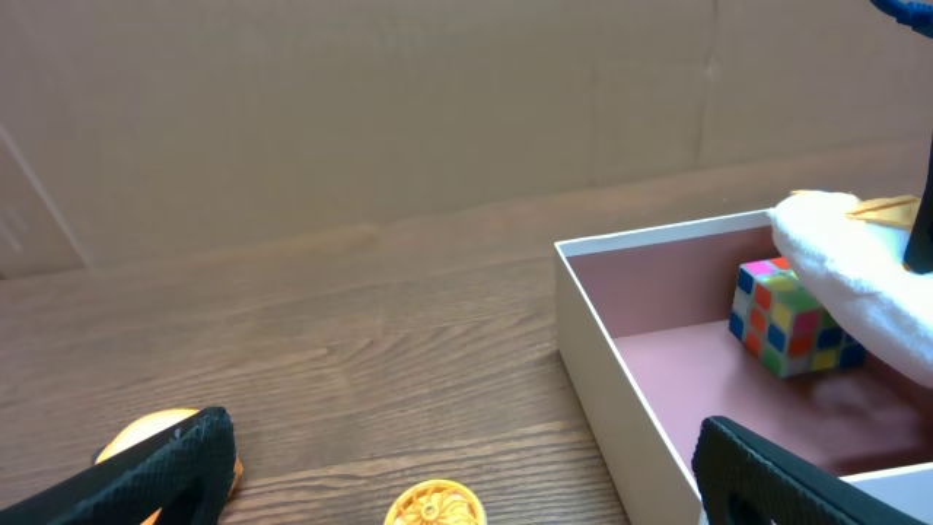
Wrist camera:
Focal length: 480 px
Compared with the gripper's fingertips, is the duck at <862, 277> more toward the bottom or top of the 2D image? Top.
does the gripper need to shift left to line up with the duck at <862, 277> No.
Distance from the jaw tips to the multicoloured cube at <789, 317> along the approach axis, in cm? 17.4 cm.
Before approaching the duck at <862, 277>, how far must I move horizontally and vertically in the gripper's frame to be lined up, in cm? 17.2 cm right / 2.2 cm down.
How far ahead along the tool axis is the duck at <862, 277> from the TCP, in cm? 11.0 cm.
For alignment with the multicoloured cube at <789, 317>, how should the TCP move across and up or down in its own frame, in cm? 19.7 cm right / 8.3 cm down.
